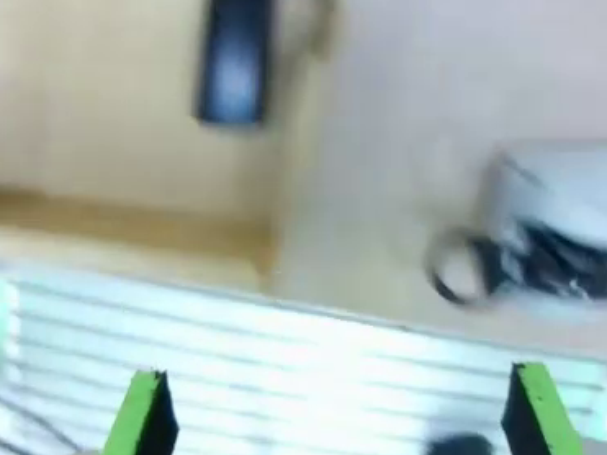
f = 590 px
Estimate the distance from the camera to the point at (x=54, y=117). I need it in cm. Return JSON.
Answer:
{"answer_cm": 31.1}
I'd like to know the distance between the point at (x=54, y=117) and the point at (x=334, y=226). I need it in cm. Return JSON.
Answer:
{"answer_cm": 16.9}
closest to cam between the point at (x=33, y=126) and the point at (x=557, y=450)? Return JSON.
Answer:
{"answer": "point at (x=557, y=450)"}
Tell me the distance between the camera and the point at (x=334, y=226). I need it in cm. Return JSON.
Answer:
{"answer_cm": 33.3}
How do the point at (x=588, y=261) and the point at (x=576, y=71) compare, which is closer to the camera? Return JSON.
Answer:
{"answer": "point at (x=588, y=261)"}
